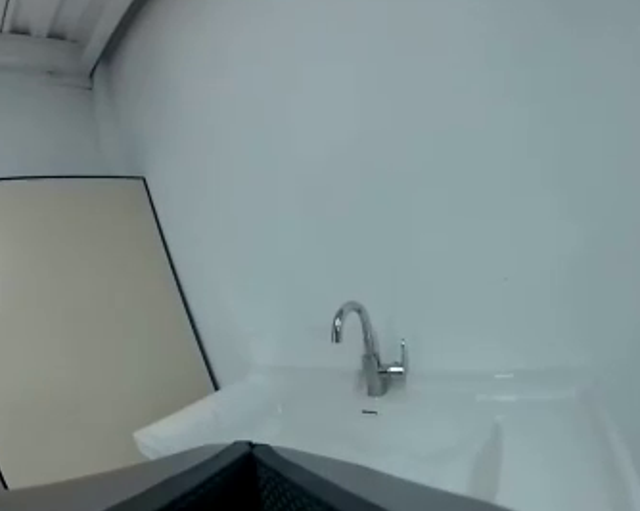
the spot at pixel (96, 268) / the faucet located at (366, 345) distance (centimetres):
104.6
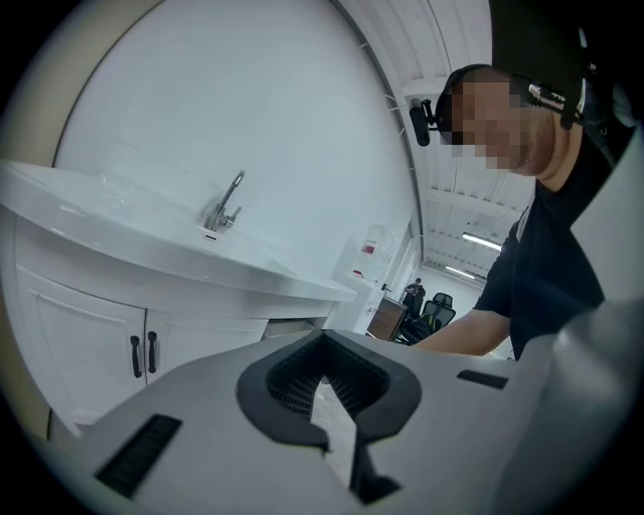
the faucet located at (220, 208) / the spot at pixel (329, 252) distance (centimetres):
87.6
